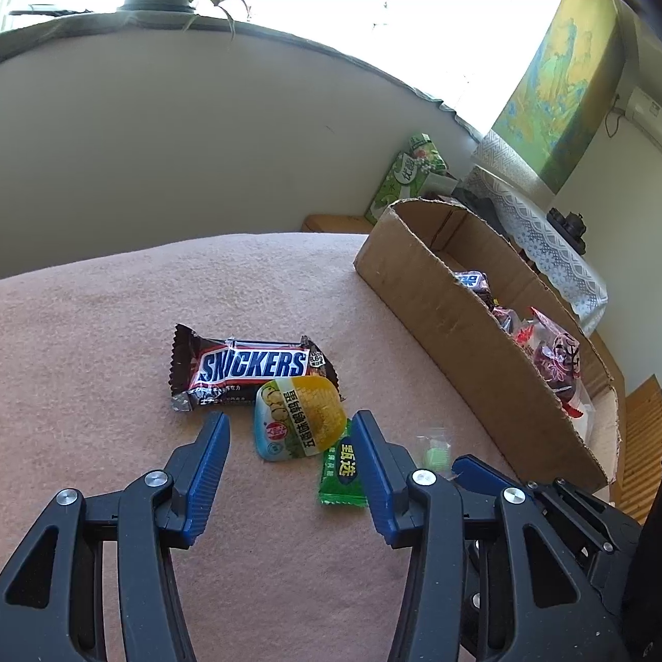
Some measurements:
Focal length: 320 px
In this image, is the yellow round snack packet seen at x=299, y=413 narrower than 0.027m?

no

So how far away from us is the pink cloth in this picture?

about 0.110m

